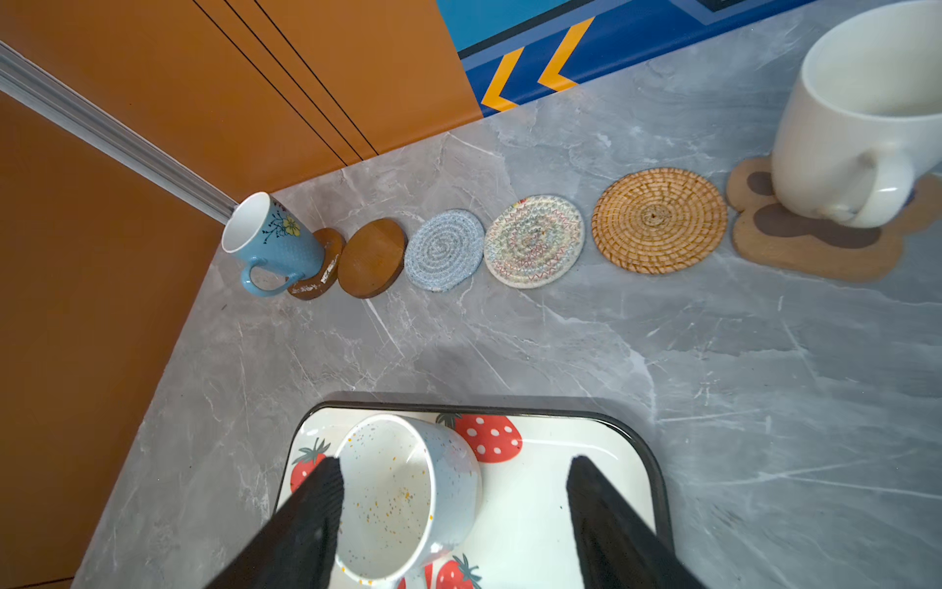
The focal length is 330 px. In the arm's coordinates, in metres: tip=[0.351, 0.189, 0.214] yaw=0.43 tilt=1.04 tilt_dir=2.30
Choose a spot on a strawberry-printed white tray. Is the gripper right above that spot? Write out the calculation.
Strawberry-printed white tray: at (507, 416)
Where the gripper would land: (572, 477)
Gap right in the image ≈ -0.043 m
Gap up in the image ≈ 0.042 m
Image right, in the arm's axes = (cos(yaw), sin(yaw)) = (cos(0.43), sin(0.43)) = (0.909, 0.417)
Image up, in the arm's axes = (-sin(yaw), cos(yaw)) = (-0.417, 0.909)
Move = gap right · image right + gap up · image up = -0.043 · (0.909, 0.417) + 0.042 · (-0.417, 0.909) = (-0.057, 0.020) m
Target = tip + move = (0.351, 0.189) + (-0.057, 0.020) = (0.294, 0.209) m
Distance to move = √((-0.057)² + 0.020²) = 0.060 m
Lined up (within 0.02 m)? 0.060 ≥ 0.02, so no
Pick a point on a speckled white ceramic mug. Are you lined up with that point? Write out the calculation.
Speckled white ceramic mug: at (398, 490)
Where the gripper would land: (572, 477)
Gap right in the image ≈ -0.146 m
Gap up in the image ≈ -0.008 m
Image right, in the arm's axes = (cos(yaw), sin(yaw)) = (cos(0.43), sin(0.43)) = (0.909, 0.417)
Image up, in the arm's axes = (-sin(yaw), cos(yaw)) = (-0.417, 0.909)
Move = gap right · image right + gap up · image up = -0.146 · (0.909, 0.417) + (-0.008) · (-0.417, 0.909) = (-0.129, -0.068) m
Target = tip + move = (0.351, 0.189) + (-0.129, -0.068) = (0.222, 0.121) m
Distance to move = √((-0.129)² + (-0.068)²) = 0.146 m
Lined up (within 0.02 m)? 0.146 ≥ 0.02, so no
